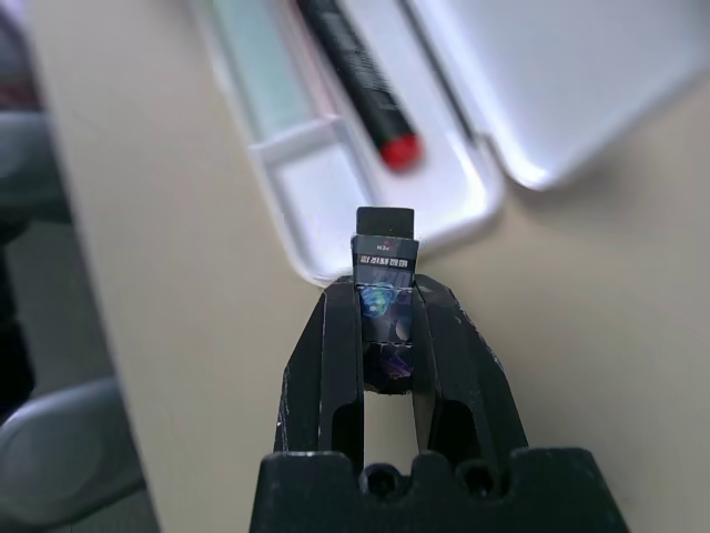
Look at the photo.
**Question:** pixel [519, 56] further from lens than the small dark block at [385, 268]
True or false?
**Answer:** true

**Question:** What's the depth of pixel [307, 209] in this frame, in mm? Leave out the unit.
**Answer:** 180

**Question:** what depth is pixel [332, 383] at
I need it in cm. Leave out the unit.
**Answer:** 9

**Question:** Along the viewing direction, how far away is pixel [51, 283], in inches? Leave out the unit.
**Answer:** 33

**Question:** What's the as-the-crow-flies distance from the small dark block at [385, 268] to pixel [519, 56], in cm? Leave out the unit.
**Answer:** 9

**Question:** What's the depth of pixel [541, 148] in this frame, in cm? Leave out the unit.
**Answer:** 15

